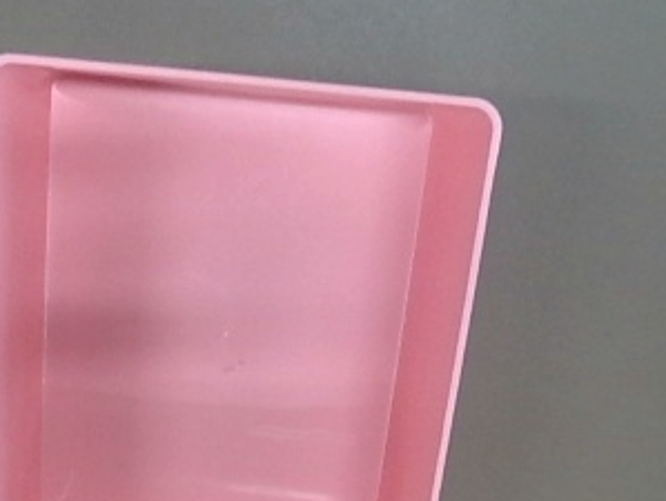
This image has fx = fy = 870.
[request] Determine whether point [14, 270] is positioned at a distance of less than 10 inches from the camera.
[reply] No
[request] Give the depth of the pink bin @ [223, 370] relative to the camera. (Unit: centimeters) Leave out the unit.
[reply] 53.0
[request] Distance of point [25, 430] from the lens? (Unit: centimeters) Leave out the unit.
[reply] 49.3
